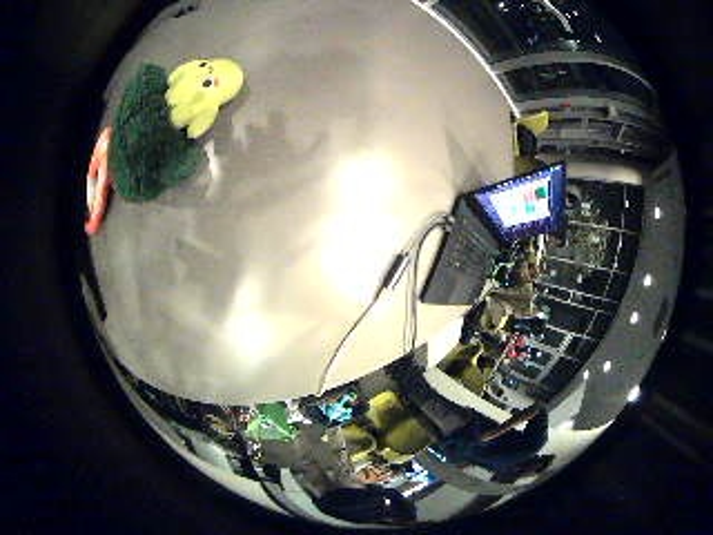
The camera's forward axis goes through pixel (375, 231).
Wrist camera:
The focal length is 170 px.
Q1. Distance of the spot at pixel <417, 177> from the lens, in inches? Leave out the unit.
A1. 11.3

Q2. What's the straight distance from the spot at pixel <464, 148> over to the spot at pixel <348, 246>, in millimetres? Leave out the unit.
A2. 356

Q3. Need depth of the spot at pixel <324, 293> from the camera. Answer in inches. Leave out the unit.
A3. 8.5

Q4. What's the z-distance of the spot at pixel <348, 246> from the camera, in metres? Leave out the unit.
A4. 0.230

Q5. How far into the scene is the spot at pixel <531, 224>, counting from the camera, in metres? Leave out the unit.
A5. 0.382

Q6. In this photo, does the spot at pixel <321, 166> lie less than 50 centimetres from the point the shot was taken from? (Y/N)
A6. Y

